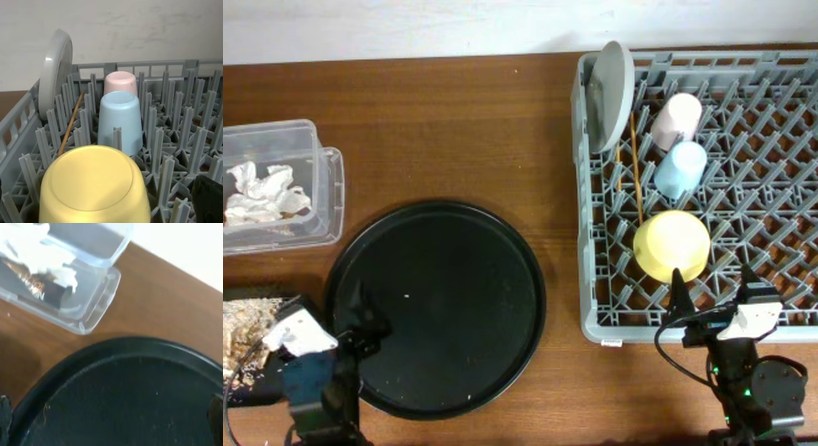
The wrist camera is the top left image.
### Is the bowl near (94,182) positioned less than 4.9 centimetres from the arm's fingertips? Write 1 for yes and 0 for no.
0

